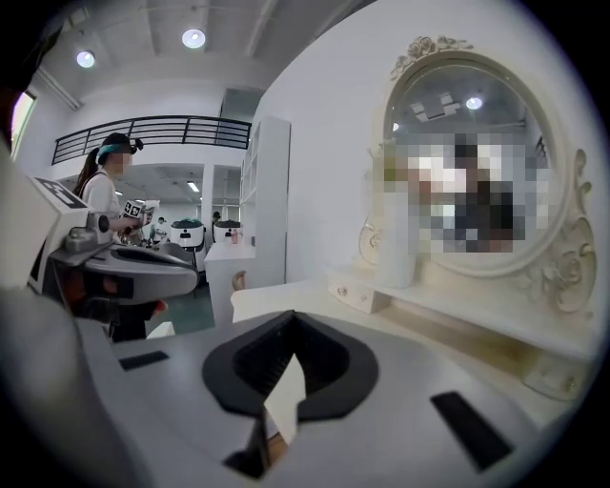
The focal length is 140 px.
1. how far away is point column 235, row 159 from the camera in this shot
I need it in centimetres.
Roughly 276.7 cm.
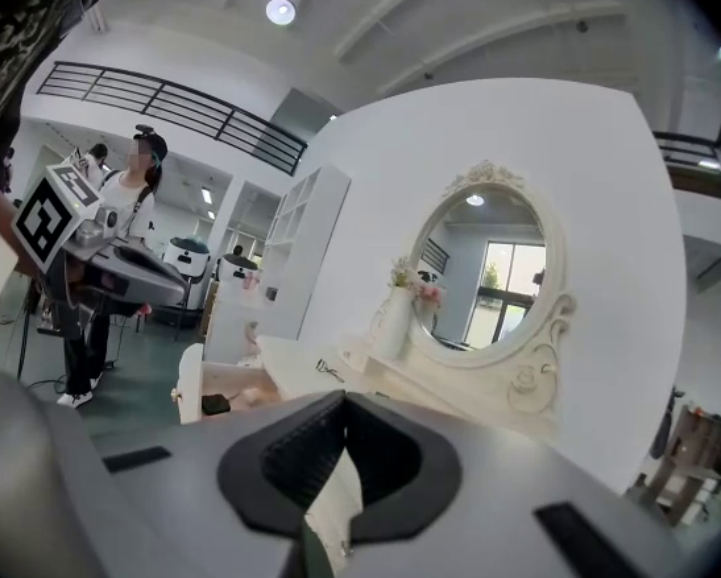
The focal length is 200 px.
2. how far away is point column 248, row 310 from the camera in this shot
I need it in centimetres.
Roughly 116.7 cm.
